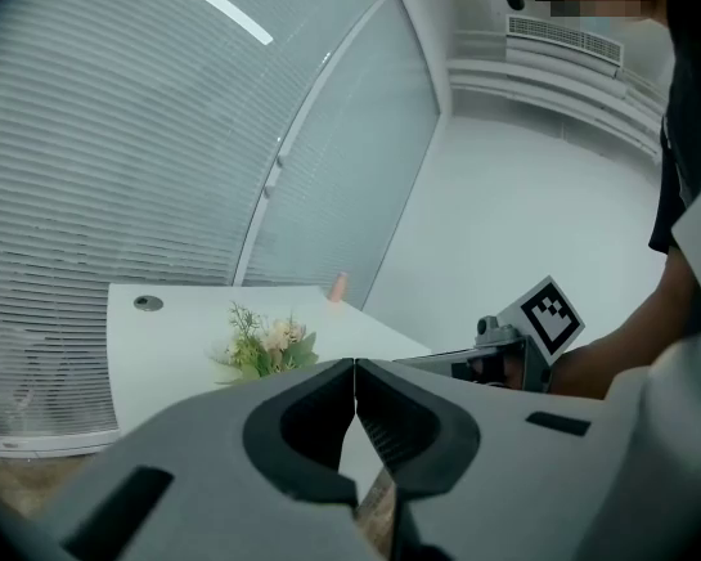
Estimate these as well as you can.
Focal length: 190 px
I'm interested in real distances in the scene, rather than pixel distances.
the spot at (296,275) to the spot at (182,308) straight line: 50.8cm
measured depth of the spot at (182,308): 37.5cm
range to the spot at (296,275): 85.1cm
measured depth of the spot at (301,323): 56.6cm
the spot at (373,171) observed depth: 95.1cm
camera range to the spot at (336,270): 108.4cm
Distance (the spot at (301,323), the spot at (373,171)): 85.7cm
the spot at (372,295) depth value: 155.1cm
